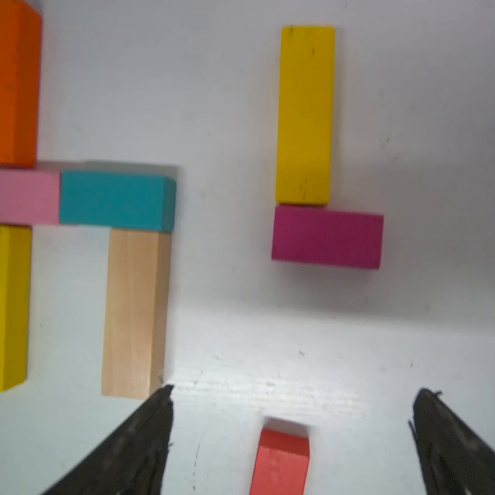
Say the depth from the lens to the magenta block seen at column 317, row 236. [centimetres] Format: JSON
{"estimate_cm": 15.2}
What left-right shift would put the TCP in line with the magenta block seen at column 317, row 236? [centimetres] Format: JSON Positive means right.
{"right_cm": 1.2}
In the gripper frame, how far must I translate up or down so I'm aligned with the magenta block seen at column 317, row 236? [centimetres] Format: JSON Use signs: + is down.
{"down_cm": -2.4}
